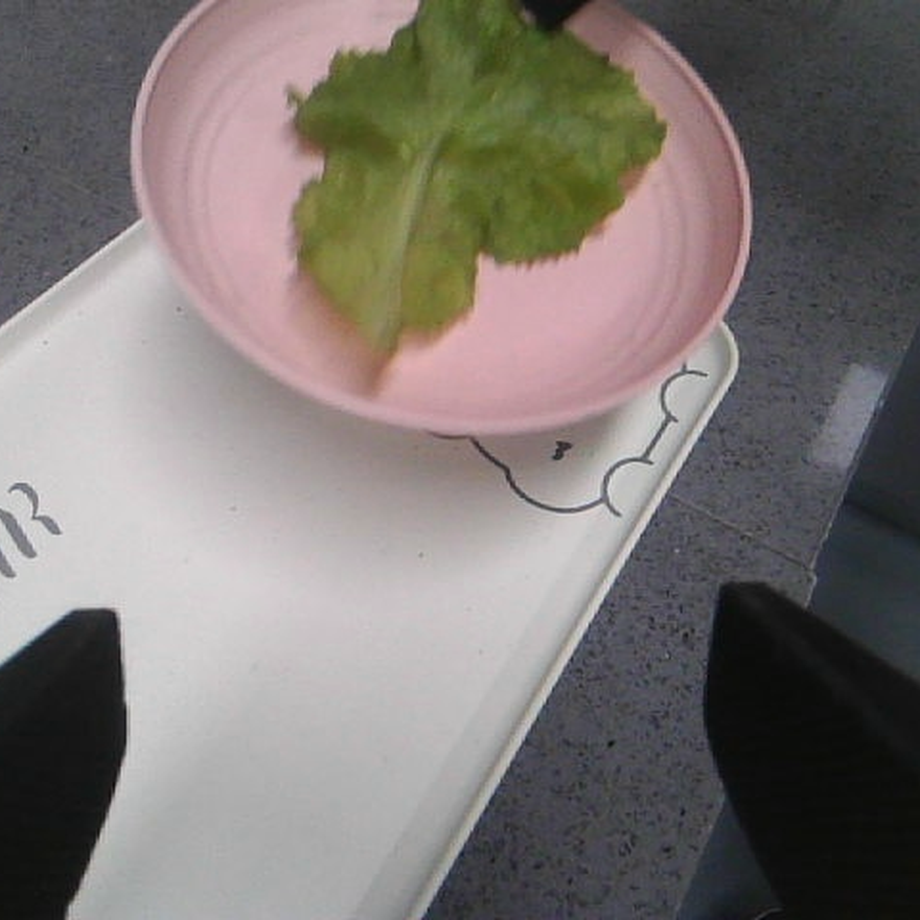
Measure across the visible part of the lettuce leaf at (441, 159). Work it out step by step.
Actual size ≈ 13.3 cm
Endpoints: (299, 247), (605, 59)
Size in pixels = √((605 - 299)² + (247 - 59)²) = 359 px
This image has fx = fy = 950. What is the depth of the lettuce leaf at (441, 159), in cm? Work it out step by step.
Depth = focal length × actual size / size in pixels = 950 × 13.3 / 359 = 35.2 cm
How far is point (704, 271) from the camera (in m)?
0.329
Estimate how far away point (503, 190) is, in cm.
34.2
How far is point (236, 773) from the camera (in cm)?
30.3
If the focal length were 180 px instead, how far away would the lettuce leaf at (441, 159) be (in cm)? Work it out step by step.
Depth = focal length × actual size / size in pixels = 180 × 13.3 / 359 = 6.7 cm
